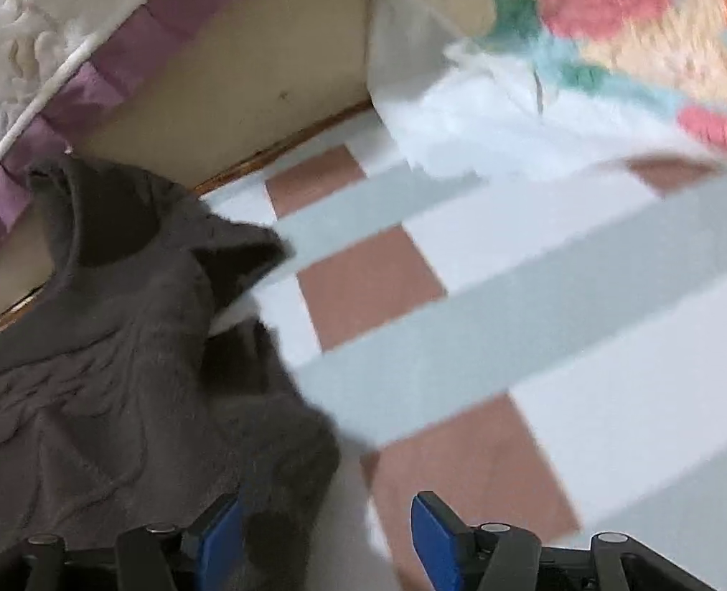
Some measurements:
Query: Where along the depth axis is the point at (637, 480), counting from the camera (centimeters)?
Result: 17.4
Query: Where along the depth axis is the point at (484, 54), counting from the camera (centimeters)?
Result: 39.0
Query: Where along the depth axis is the point at (104, 574), counting from the camera (centimeters)?
Result: 7.9
Query: Where along the depth axis is the point at (376, 449), counting from the camera (centimeters)?
Result: 22.0
Query: Where along the depth axis is the point at (395, 362), counting from the camera (centimeters)?
Result: 24.9
Query: Where along the depth axis is the point at (465, 477), counting from the camera (centimeters)?
Result: 19.9
Query: Check whether the distance from the camera to the point at (483, 261) is below 40 cm. (Y/N)
Result: Y
Query: Judging from the image, how far is the point at (395, 362) from the point at (637, 480) (centimeters)?
Result: 12.0
